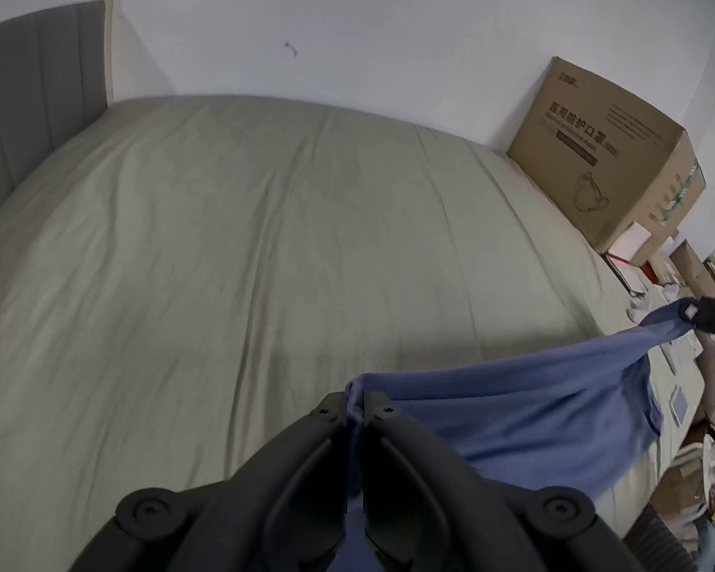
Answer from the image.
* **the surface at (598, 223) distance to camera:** 68 centimeters
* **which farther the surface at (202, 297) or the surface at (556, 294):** the surface at (556, 294)
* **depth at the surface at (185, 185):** 37 centimeters
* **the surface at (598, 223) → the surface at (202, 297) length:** 101 centimeters
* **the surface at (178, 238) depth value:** 30 centimeters
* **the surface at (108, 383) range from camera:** 18 centimeters
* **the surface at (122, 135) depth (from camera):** 43 centimeters
